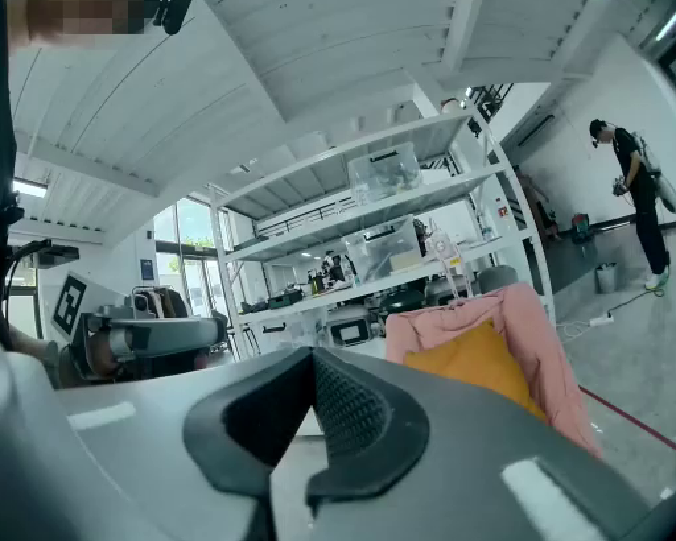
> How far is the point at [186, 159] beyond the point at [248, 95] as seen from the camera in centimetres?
43 centimetres
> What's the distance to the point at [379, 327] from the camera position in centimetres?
145 centimetres
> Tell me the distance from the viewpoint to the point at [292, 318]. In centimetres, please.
126 centimetres
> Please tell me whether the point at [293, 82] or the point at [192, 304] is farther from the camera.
The point at [192, 304]
